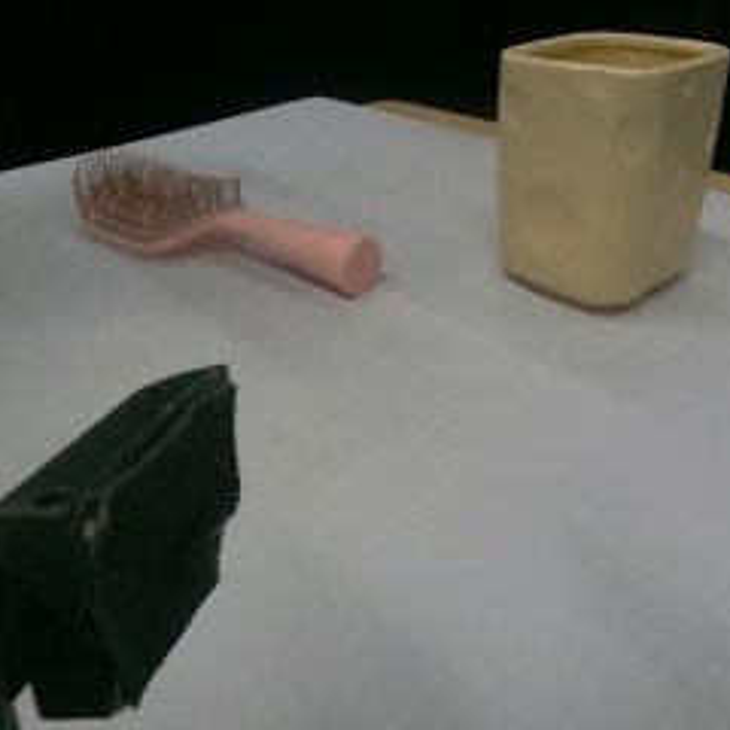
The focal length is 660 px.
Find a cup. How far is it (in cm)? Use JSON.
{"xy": [603, 162], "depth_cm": 27.0}
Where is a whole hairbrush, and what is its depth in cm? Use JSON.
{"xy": [226, 223], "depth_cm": 36.9}
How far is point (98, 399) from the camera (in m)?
0.272
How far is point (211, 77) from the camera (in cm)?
125.8
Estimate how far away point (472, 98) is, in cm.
163.9
